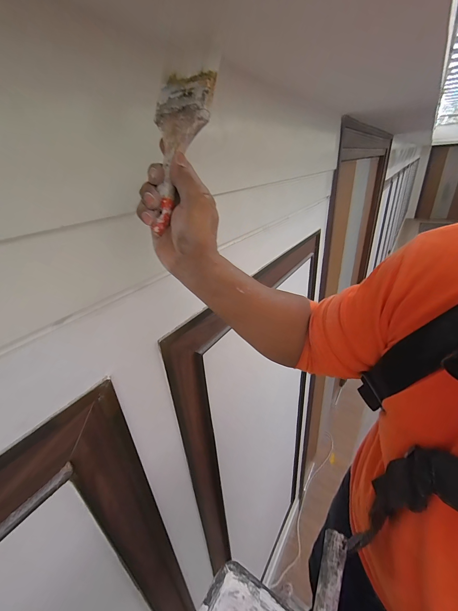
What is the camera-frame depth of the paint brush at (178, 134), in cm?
29.2
